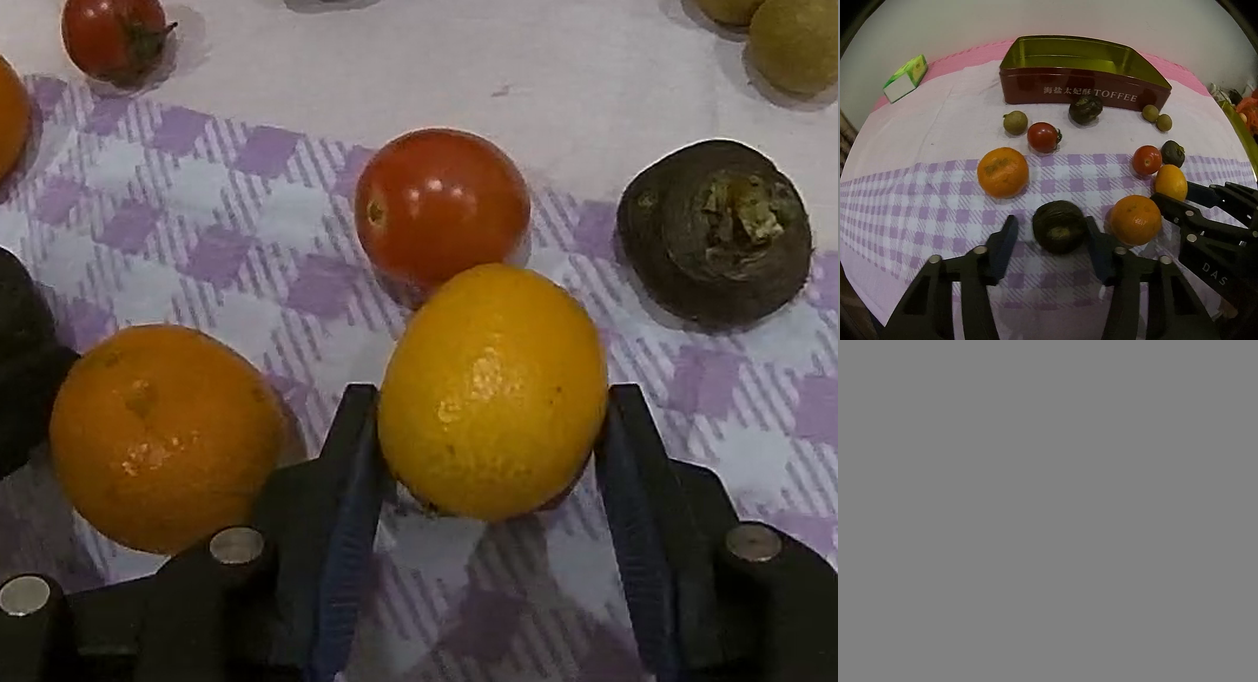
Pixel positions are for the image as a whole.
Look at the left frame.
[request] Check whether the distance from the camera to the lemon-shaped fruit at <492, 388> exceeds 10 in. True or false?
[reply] false
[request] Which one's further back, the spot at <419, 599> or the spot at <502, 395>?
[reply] the spot at <419, 599>
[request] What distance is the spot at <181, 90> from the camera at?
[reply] 6.6 in
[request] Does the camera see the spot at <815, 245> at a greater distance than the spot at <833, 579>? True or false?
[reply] true
